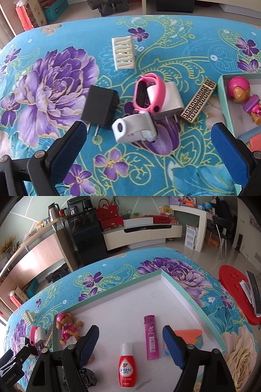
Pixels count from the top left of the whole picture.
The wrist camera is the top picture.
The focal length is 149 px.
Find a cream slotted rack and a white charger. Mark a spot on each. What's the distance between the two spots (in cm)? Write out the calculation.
Cream slotted rack: pixel (123, 52), depth ≈ 22.3 cm
White charger: pixel (170, 100), depth ≈ 19.2 cm
Gap across the image ≈ 9.5 cm
Depth gap = 22.3 − 19.2 = 3.1 cm
Straight-line distance = √(gap across the image² + depth gap²) = √(9.5² + 3.1²) = 10.0 cm
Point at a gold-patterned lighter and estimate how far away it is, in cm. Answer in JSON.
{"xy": [199, 100], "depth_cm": 20.2}
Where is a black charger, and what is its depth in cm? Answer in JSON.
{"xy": [99, 106], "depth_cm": 18.4}
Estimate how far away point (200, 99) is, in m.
0.202
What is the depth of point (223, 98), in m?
0.186
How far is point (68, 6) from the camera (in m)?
1.379
